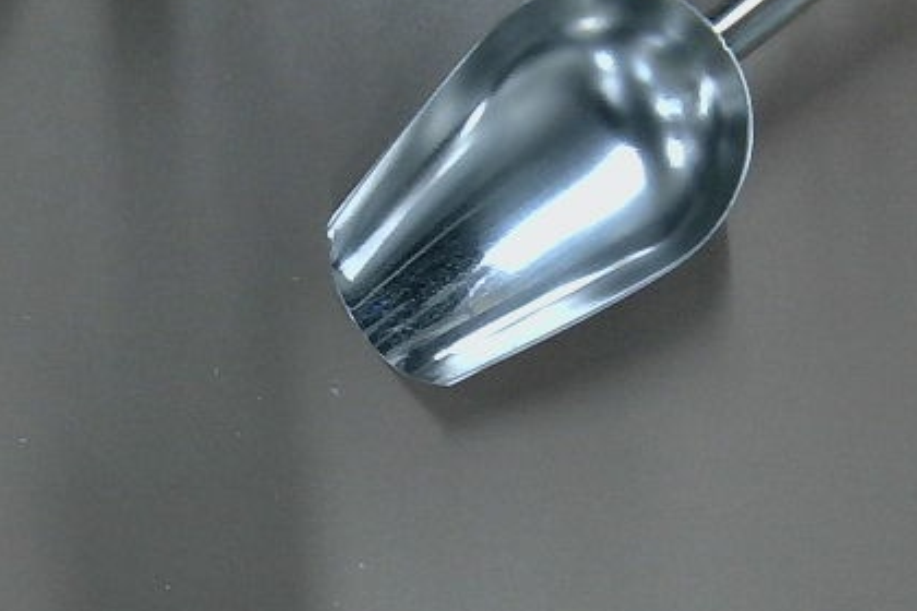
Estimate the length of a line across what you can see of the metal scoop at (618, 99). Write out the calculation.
Physical size: about 9.4 cm
Edge pixels: (524, 5), (728, 208)
Size in pixels = sqrt((728 - 524)^2 + (208 - 5)^2) = 288 px
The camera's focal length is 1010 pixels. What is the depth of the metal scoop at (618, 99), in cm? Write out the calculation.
Depth = focal length * physical size / size in pixels = 1010 * 9.4 / 288 = 33.0 cm
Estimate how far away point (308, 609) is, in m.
0.367
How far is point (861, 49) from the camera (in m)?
0.361
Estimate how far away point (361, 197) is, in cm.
34.6
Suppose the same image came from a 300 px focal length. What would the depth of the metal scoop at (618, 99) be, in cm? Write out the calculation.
Depth = focal length * physical size / size in pixels = 300 * 9.4 / 288 = 9.8 cm
